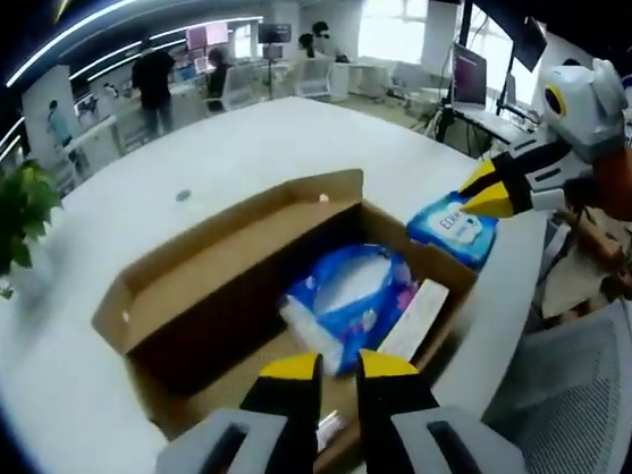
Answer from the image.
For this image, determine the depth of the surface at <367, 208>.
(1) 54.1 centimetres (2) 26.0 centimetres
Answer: 2
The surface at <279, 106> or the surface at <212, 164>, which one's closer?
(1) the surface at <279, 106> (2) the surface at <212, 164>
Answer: 2
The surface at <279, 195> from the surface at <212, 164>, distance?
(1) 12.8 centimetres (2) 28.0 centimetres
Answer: 2
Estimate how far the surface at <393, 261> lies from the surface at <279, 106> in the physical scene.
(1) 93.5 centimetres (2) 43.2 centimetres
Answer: 1
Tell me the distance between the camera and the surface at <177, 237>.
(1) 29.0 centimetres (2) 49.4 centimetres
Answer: 1
